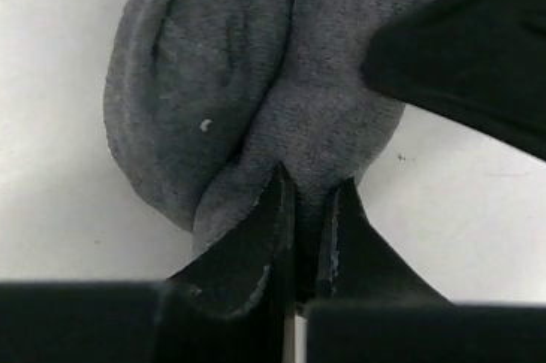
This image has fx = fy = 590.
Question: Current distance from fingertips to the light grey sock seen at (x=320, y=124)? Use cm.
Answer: The gap is 2.2 cm.

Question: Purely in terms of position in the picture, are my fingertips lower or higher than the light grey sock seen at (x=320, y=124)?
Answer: The fingertips are lower in the picture.

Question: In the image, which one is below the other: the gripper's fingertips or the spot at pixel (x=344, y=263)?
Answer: In the image, the spot at pixel (x=344, y=263) is below the gripper's fingertips.

